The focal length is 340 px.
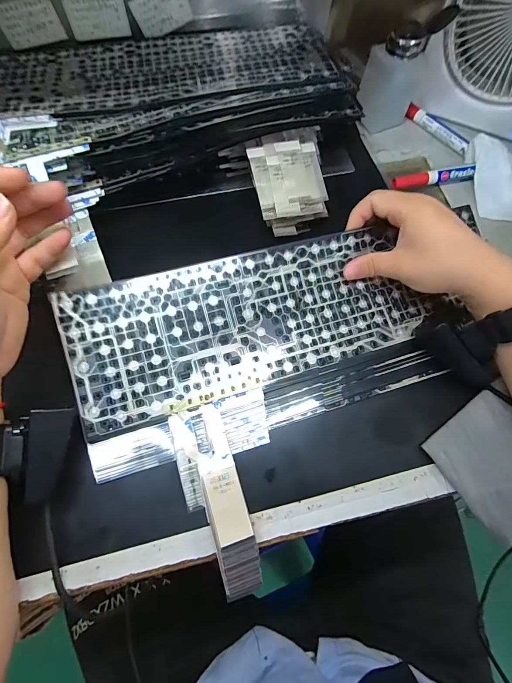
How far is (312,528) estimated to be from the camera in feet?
0.921

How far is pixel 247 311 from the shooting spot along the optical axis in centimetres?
31.5

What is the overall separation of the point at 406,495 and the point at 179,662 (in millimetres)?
402

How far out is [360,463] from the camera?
30.3 cm

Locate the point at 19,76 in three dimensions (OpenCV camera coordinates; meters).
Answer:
(-0.246, -0.276, 0.356)

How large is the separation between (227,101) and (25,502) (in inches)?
15.08

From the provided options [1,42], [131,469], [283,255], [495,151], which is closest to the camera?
[131,469]

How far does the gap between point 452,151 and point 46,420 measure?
22.04 inches

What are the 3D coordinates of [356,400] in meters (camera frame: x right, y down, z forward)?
(0.095, 0.055, 0.322)

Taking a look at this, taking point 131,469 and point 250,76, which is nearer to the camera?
point 131,469

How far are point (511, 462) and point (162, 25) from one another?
58.0cm

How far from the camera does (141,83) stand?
347mm

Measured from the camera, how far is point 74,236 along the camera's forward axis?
1.112 ft

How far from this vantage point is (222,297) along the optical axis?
0.310m

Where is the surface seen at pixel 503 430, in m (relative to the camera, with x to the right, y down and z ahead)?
(0.226, 0.082, 0.313)

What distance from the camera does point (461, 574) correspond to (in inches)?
19.95

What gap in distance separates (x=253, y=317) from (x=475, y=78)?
0.440 m

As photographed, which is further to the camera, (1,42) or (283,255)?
(1,42)

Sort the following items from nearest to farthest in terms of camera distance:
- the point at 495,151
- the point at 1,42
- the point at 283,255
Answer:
the point at 283,255 < the point at 1,42 < the point at 495,151

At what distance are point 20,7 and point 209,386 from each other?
0.437m

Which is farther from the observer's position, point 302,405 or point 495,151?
point 495,151

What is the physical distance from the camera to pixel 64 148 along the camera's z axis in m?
0.304

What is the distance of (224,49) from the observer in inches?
14.70
